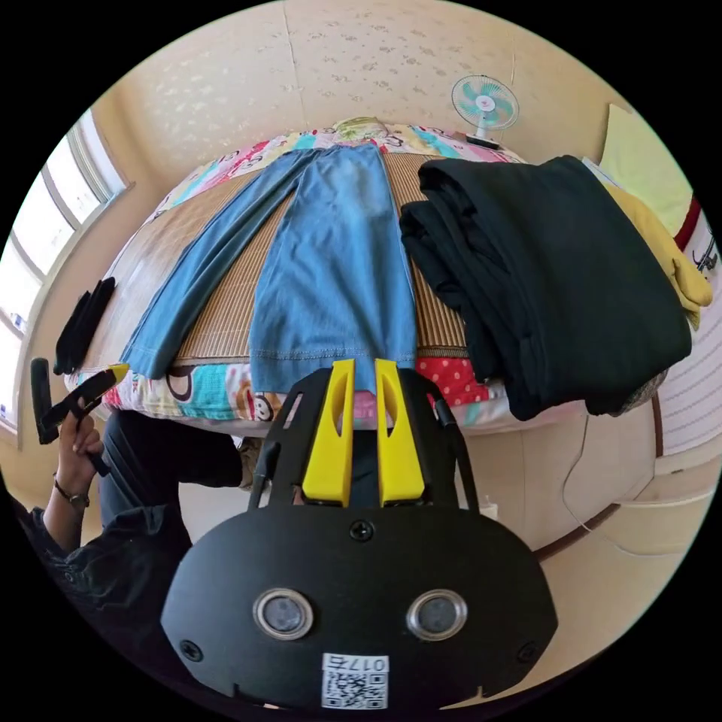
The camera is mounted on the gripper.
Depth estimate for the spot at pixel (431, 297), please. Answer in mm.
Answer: around 259 millimetres
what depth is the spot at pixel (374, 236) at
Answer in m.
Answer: around 0.298 metres
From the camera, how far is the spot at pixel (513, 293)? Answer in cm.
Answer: around 15.4 centimetres
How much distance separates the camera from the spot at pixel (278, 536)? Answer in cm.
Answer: around 4.2 centimetres
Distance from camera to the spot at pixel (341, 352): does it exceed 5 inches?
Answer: yep
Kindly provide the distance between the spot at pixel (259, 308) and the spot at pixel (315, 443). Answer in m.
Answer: around 0.227 metres
